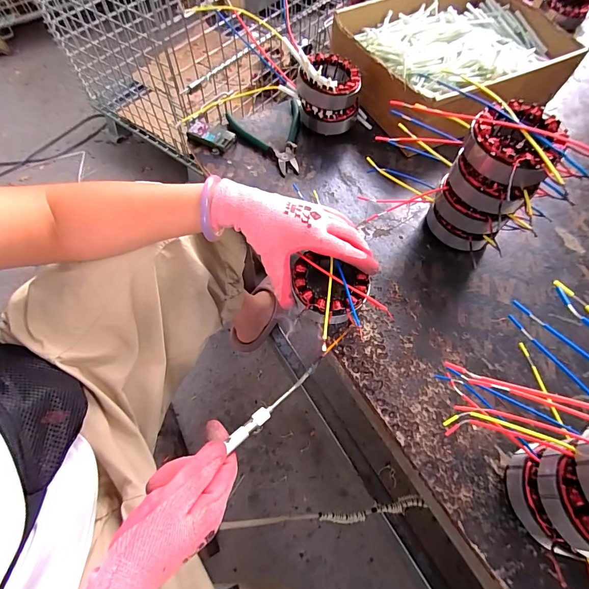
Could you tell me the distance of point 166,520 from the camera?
9.57 inches

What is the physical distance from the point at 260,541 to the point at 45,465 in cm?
58.1

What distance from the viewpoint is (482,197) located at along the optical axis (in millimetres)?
357

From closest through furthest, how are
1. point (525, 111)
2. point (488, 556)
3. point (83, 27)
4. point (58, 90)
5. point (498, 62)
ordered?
point (488, 556) < point (525, 111) < point (498, 62) < point (83, 27) < point (58, 90)

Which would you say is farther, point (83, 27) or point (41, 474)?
point (83, 27)

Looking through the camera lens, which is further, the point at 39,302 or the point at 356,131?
the point at 356,131

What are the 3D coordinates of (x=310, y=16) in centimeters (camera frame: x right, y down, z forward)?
(5.3, -95.1, 118.1)

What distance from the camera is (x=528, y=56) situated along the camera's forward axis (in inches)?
20.62

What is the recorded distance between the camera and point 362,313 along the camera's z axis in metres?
0.401

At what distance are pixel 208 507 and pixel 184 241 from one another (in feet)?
0.994

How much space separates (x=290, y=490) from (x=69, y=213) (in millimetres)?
737

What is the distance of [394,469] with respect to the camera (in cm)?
81.2

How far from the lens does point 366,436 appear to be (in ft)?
2.758

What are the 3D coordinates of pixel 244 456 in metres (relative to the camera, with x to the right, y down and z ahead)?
(-0.120, 0.387, 0.826)

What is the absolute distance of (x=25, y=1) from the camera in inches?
57.42

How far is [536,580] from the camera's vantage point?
0.953ft

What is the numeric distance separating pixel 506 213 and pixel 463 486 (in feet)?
0.903

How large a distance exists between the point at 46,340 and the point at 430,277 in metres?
0.453

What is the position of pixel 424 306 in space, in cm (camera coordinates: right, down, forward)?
(15.4, 1.4, 40.7)

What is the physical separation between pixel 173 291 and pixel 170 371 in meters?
0.138

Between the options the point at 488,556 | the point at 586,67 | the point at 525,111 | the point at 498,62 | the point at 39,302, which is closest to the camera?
the point at 488,556

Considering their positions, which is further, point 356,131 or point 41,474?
point 356,131

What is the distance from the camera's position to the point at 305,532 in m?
0.754
